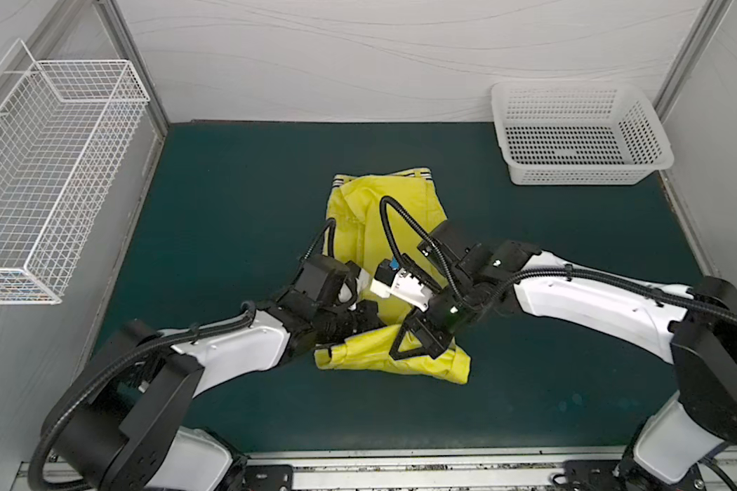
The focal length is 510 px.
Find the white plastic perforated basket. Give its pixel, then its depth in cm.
(610, 134), 121.4 cm
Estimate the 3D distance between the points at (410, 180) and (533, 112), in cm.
36.8
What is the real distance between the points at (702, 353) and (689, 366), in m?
0.017
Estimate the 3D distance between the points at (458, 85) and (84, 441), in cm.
95.7
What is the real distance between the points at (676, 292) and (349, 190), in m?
0.646
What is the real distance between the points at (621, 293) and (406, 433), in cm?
45.9
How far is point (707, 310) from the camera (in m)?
0.458
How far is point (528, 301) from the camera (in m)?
0.597
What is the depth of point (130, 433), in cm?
43.2
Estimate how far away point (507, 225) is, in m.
1.119
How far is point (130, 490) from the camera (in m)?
0.435
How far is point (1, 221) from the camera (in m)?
0.685
